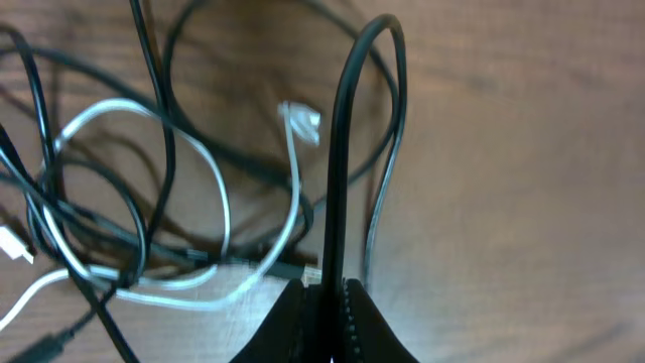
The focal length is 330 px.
<question>I need to know: is the spot at (x=281, y=174) over 50 cm from the camera? True or false?</question>
<answer>False</answer>
<question>What's the length of the vector from the spot at (x=241, y=282) to the spot at (x=147, y=153)? Tell me briefly.</question>
<answer>About 10 cm apart.</answer>
<question>The spot at (x=31, y=107) is how far from the camera? Answer in a sentence.</question>
<answer>It's about 19 cm away.</answer>
<question>Find the difference in distance from the camera, the spot at (x=147, y=153) versus the spot at (x=356, y=292). Tell me briefly.</question>
<answer>Around 12 cm, I think.</answer>
<question>How far off is the spot at (x=32, y=116) from the spot at (x=281, y=174)? Tell me briefly.</question>
<answer>Around 15 cm.</answer>
